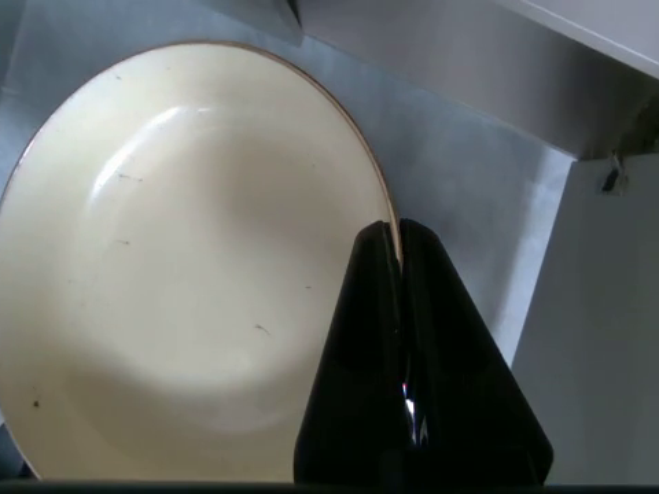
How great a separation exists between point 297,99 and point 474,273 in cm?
57.4

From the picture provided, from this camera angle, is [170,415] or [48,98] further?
[48,98]

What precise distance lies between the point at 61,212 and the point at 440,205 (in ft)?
1.827

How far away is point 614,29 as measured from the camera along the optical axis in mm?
262

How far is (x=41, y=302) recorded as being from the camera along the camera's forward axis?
23.8 centimetres

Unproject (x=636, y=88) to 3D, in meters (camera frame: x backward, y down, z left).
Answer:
(-0.459, -0.172, -0.332)

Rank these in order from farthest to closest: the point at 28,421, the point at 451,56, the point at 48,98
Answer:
the point at 48,98 > the point at 451,56 > the point at 28,421

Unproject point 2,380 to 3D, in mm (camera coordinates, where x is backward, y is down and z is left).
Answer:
(-219, 63, 153)

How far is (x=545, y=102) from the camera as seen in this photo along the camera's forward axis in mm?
558

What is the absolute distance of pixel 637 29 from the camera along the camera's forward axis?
0.852 feet

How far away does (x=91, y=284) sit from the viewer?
0.808 ft

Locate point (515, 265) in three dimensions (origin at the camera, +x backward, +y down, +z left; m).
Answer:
(-0.698, 0.030, -0.297)

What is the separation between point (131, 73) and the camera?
0.706 ft

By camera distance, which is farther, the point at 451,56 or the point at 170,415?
the point at 451,56

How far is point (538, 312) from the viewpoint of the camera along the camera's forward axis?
1.824 feet

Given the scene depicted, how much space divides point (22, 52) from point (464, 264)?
0.766 metres

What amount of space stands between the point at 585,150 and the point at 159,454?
1.849 feet

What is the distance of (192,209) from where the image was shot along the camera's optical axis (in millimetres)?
239

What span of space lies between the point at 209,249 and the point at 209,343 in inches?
1.94

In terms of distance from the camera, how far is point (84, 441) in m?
0.217

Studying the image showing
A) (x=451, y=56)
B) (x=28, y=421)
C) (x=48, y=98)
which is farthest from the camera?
(x=48, y=98)

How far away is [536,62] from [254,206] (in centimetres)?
48.9
